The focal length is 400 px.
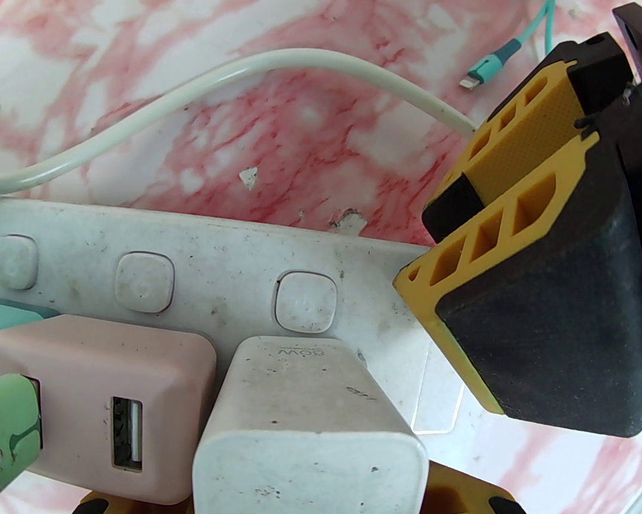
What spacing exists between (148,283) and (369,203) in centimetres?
7.6

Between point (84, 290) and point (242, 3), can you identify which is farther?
point (242, 3)

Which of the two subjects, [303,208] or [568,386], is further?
[303,208]

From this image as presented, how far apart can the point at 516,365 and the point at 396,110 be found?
0.339ft

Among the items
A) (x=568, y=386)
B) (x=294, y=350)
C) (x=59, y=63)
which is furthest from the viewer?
(x=59, y=63)

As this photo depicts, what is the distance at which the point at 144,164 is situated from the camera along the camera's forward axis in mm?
123

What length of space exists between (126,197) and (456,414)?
127 millimetres

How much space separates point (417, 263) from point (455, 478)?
0.048 metres

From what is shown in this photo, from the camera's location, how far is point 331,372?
0.234 ft

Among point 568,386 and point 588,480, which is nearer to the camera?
point 568,386

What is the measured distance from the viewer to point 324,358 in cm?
8.2

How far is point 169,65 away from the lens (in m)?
0.124

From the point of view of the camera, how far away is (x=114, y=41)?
120 millimetres

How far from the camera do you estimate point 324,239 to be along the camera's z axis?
104 mm

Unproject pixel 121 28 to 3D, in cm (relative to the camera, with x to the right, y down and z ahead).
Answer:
(-7.4, -8.8, 12.0)

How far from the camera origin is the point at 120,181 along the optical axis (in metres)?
0.122

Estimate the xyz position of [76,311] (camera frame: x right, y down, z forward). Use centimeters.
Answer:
(-6.4, 1.4, 9.1)

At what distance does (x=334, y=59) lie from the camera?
13.3 centimetres

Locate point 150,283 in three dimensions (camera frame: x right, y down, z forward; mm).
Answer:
(-43, 6, 95)

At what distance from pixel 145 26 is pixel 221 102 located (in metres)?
0.047

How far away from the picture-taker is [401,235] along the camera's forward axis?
5.42 inches

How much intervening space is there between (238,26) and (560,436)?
0.226 m

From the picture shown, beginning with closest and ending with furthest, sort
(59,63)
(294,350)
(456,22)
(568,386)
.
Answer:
(568,386), (294,350), (59,63), (456,22)
